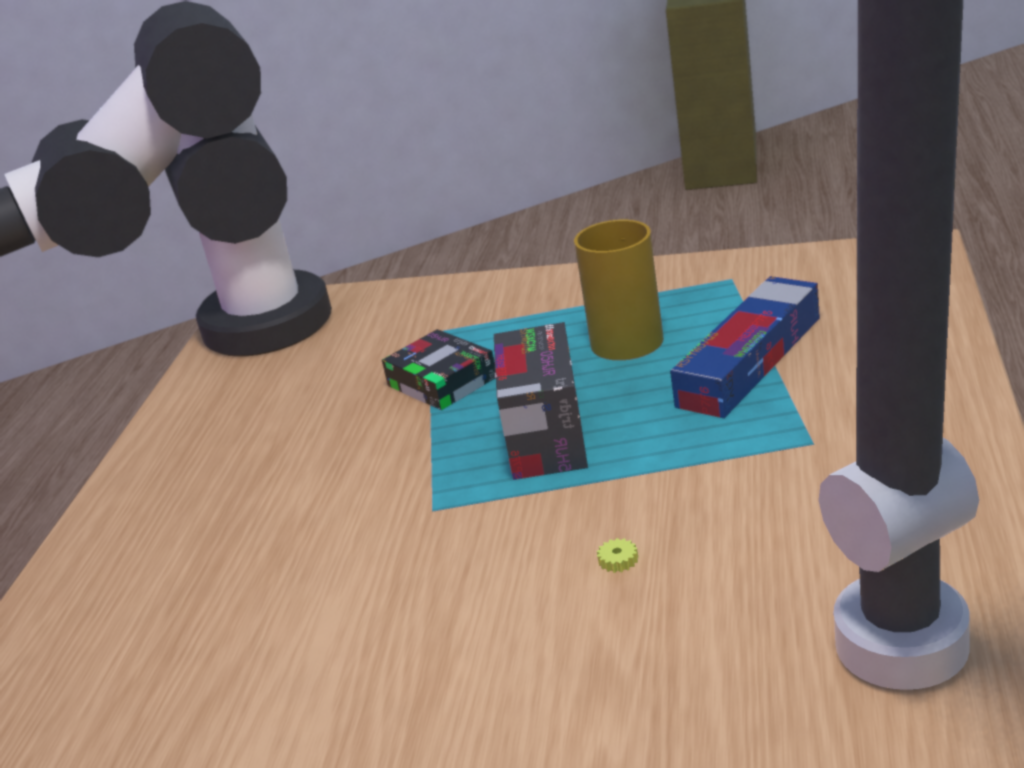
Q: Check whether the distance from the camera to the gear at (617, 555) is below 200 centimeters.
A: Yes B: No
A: A
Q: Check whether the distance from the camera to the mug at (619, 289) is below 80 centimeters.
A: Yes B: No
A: B
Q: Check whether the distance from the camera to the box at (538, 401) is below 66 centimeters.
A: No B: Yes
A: A
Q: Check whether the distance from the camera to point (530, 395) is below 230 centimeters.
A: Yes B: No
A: A
